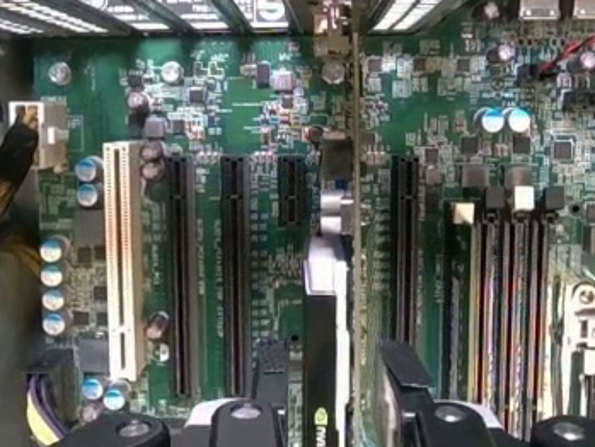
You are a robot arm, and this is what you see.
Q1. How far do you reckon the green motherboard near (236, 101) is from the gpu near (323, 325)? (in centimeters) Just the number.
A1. 10.0

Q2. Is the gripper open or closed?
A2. The gripper looks open, with its black fingers spread apart at the bottom of the view.

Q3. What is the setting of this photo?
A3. It is the inside of a computer, looking at its green circuit board.

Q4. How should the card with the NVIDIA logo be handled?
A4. Hold it by its edges and pull it straight out, without bending it.

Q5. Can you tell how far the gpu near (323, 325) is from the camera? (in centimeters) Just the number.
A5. 17.4

